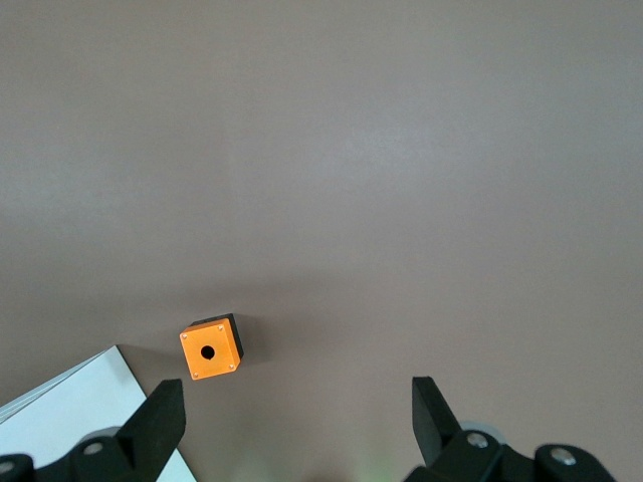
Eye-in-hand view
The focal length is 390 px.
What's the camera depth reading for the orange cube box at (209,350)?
about 23.8 in
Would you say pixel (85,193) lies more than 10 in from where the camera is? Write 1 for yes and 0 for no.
1
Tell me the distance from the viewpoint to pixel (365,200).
about 24.8 in
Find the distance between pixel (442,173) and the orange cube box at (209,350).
about 18.3 in
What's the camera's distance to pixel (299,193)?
about 24.8 in
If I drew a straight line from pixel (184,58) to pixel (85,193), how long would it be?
about 10.7 in
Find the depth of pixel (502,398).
about 26.1 in
